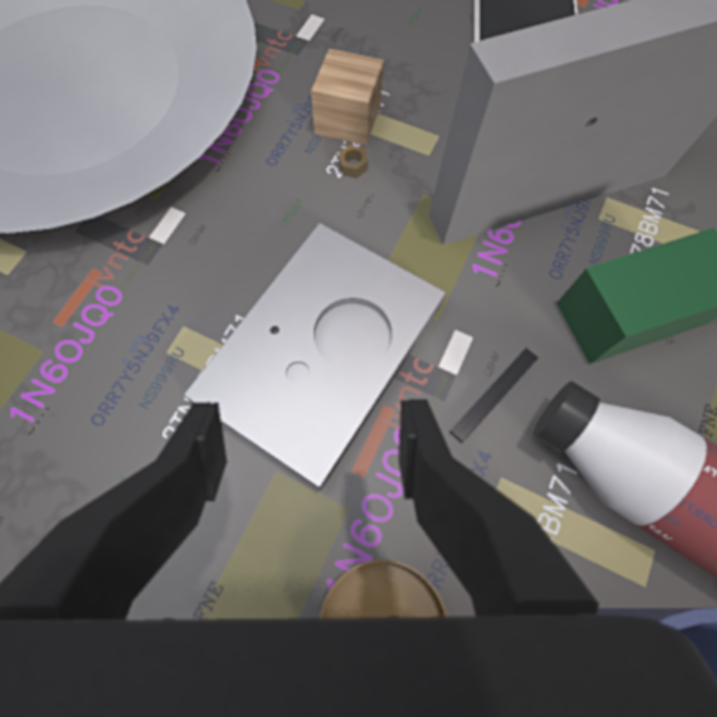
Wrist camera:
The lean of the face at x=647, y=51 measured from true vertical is 0°.
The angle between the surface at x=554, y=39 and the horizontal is 0°.
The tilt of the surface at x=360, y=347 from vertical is 90°.
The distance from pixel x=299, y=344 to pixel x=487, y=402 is 0.098m.
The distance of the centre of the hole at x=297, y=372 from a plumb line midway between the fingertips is 0.049m.
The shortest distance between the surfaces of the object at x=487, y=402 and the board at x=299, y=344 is 0.037m.
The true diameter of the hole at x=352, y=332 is 0.040m.
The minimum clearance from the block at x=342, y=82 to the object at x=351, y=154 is 0.009m.
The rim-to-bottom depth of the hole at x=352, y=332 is 0.007m.
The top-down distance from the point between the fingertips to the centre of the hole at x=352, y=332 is 0.069m.
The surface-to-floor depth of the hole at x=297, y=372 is 0.003m.
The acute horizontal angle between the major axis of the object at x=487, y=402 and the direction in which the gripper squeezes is 45°.
